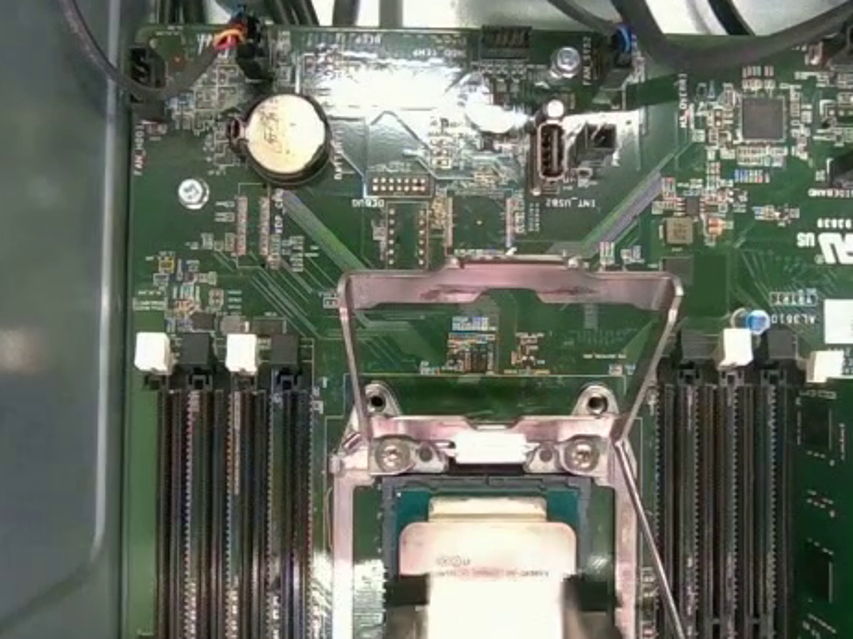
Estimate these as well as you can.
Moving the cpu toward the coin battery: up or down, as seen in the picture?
up
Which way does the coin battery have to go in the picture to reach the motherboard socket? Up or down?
down
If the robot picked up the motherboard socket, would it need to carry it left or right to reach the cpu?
right
